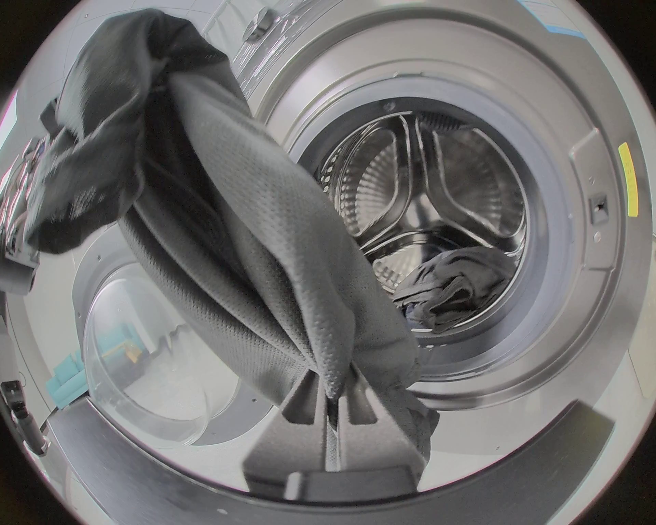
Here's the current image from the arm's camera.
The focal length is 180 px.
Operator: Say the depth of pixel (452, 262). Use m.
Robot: 0.236 m
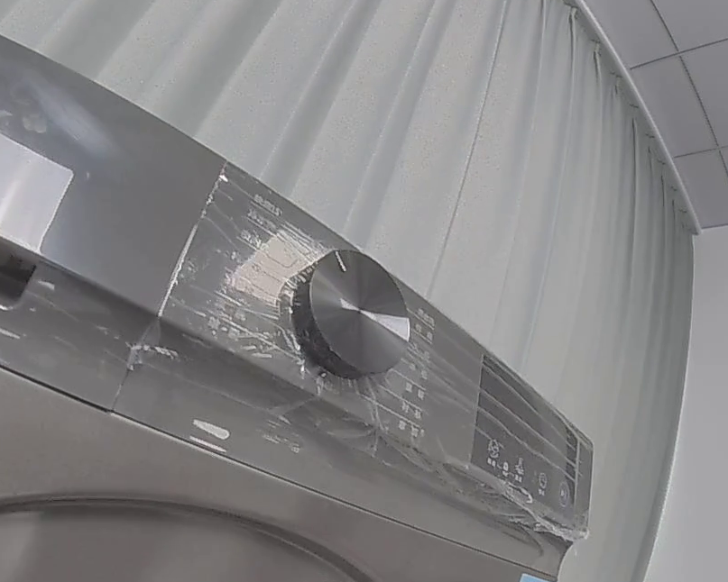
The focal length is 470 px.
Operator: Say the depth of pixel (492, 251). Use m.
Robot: 1.243 m
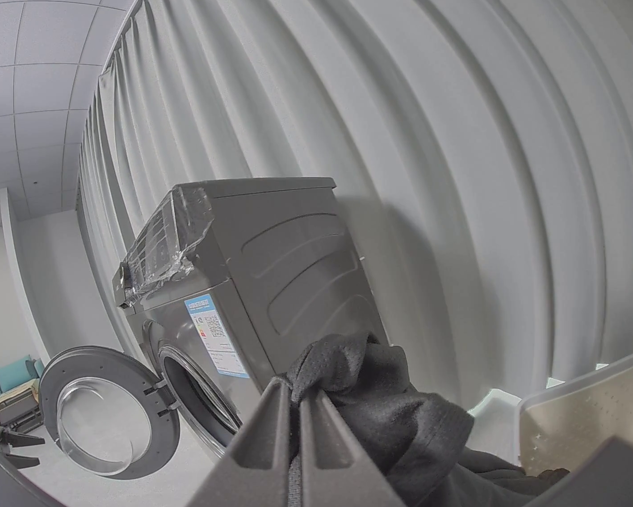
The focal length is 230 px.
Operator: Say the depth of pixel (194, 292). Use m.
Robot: 0.248 m
